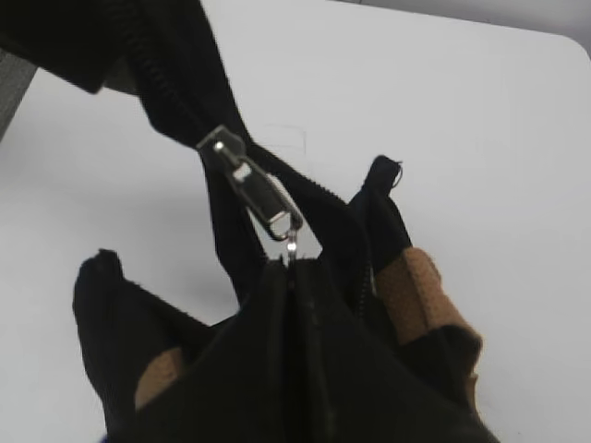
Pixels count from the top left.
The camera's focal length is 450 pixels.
Operator: Report the depth value at the point at (x=75, y=221). Tell me briefly.
Robot: About 33.3 cm from the camera.
Operator: Find the real distance, not the image one, between the point at (x=434, y=349) and the point at (x=75, y=221). Tell me briefly.
Robot: Looks like 28.8 cm.
Operator: Order the point at (x=565, y=176) and the point at (x=434, y=349) by distance to the camera: which is closest? Tell me briefly.
Robot: the point at (x=434, y=349)
Operator: what is distance of the point at (x=25, y=169) to the camera
Tell me briefly.
Robot: Around 35.4 cm.
